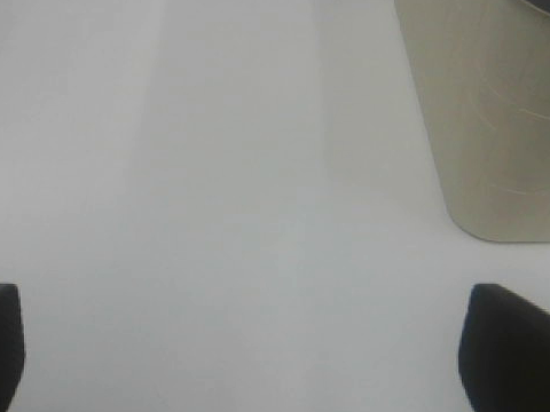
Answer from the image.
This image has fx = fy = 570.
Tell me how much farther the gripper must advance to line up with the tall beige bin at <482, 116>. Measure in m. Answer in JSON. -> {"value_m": 0.222}
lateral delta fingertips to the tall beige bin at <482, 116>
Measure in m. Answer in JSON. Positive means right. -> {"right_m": 0.145}
